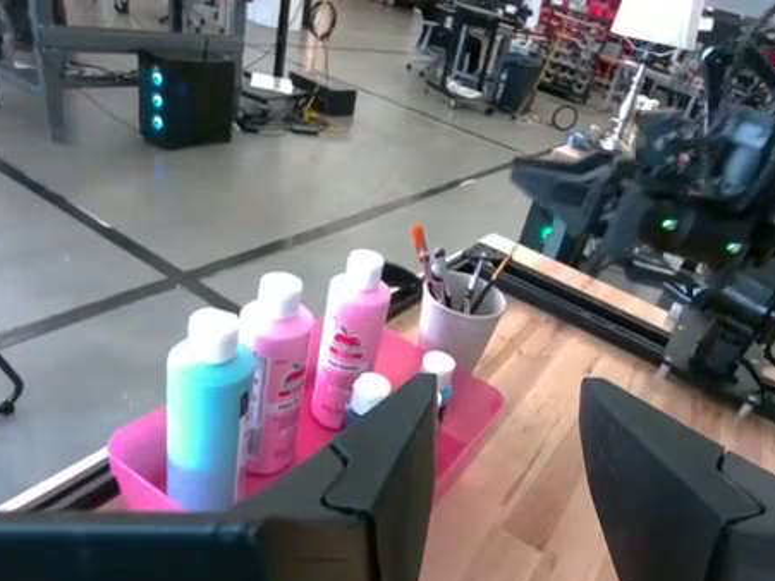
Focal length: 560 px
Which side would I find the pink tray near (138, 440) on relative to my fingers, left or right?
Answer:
I'd say left.
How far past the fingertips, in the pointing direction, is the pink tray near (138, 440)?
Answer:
Close to 210 mm.
